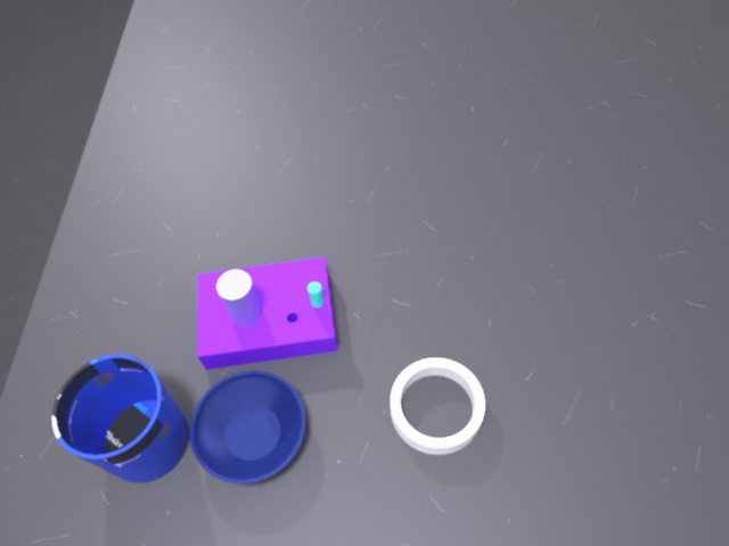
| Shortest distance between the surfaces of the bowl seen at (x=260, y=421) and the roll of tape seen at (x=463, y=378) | 3.4 inches |
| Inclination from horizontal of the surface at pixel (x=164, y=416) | 88 deg |
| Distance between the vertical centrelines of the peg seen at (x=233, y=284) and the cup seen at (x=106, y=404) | 6.4 inches |
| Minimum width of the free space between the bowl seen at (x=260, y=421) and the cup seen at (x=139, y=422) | 0.3 inches |
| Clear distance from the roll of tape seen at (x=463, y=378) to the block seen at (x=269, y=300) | 3.1 inches |
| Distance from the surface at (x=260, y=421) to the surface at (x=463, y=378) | 8.5 inches |
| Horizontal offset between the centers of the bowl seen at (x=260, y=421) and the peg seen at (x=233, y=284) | 4.9 inches |
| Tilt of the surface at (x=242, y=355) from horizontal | 88 deg |
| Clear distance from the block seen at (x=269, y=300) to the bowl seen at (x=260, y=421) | 0.8 inches |
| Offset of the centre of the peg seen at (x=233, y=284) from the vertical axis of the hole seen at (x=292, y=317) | 2.0 inches |
